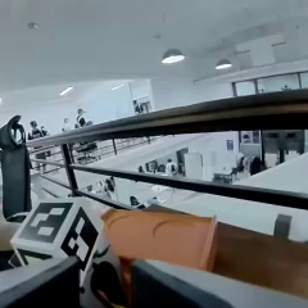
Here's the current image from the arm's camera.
Is the spot at pixel (275, 153) less than 4.1 metres away from where the picture was taken? Write 1 for yes and 0 for no.

0

Compute the depth of the spot at pixel (5, 130) in camera coordinates. (Unit: m)

about 0.78 metres

If you measured from the camera, would the box at (162, 235) or the spot at pixel (222, 192) be closer?

the box at (162, 235)

The spot at pixel (49, 84) is how far from the camera in m?

about 3.45 metres

